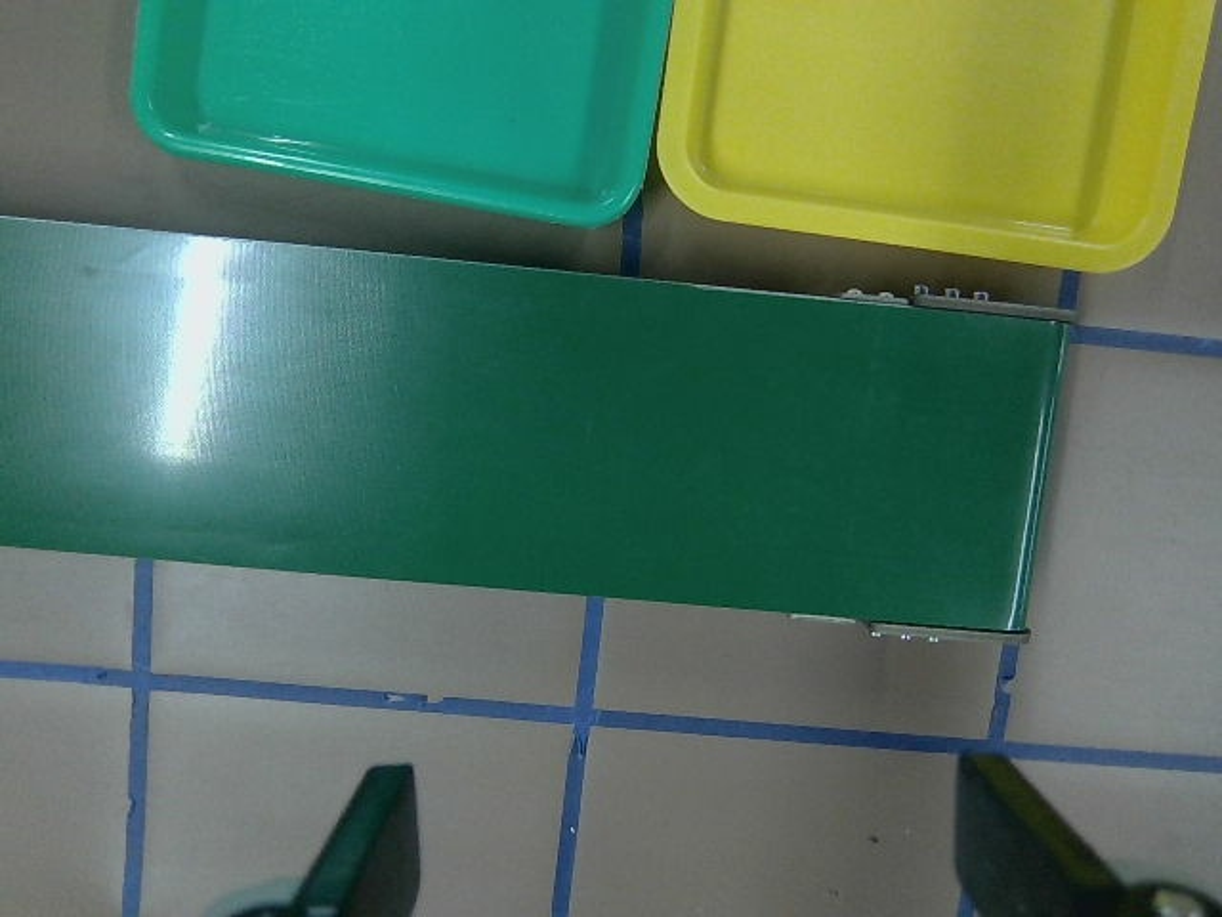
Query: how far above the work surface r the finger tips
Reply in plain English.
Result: The tips are 329 mm up.
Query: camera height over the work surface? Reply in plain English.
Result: It's 479 mm up.
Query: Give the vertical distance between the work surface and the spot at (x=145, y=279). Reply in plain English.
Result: Its height is 66 mm.
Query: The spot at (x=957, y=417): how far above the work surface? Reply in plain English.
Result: Its height is 69 mm.
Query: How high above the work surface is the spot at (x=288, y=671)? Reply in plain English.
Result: It's 0 mm up.
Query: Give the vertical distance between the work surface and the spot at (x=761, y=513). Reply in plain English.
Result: Its height is 70 mm.
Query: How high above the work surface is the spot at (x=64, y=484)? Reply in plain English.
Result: Its height is 68 mm.
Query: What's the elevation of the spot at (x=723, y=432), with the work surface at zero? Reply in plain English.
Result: It's 69 mm up.
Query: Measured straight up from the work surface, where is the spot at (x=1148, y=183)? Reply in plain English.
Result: It's 26 mm up.
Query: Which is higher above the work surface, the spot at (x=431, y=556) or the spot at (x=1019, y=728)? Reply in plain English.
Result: It's the spot at (x=431, y=556).
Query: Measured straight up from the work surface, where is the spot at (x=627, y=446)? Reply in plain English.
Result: Its height is 69 mm.
